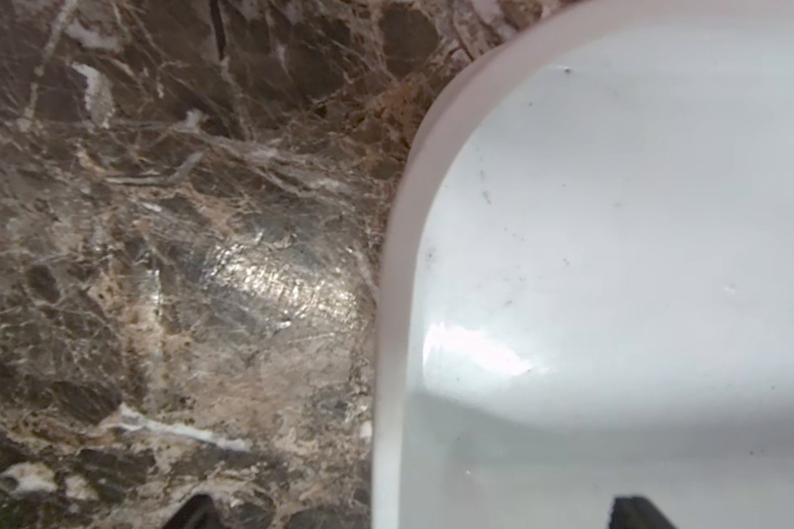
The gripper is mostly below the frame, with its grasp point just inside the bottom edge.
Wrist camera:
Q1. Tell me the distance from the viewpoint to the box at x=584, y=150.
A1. 0.160 m

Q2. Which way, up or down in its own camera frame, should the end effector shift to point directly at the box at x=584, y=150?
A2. Up

